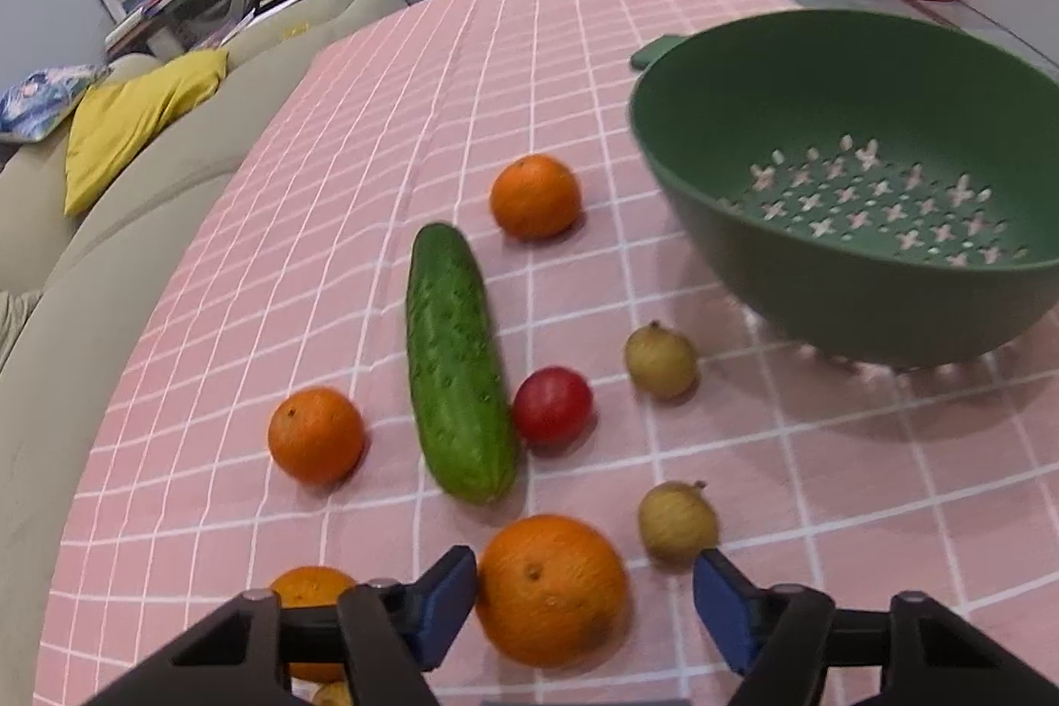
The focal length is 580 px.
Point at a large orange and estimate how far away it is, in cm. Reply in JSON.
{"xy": [553, 580], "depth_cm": 15.5}
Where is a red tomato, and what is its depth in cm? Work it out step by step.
Pixel: (553, 404)
Opposite edges: (512, 406), (592, 406)
Apparent span = 592 - 512 = 80 px
True span ~ 2.9 cm
Distance from the camera = focal length * true span / apparent span = 580 * 2.9 / 80 = 21.0 cm
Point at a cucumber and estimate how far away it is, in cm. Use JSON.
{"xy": [459, 401], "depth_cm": 20.0}
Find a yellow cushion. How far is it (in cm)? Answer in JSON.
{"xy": [132, 125], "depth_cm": 81.1}
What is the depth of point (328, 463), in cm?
22.4
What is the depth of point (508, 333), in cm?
25.9
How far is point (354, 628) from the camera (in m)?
0.08
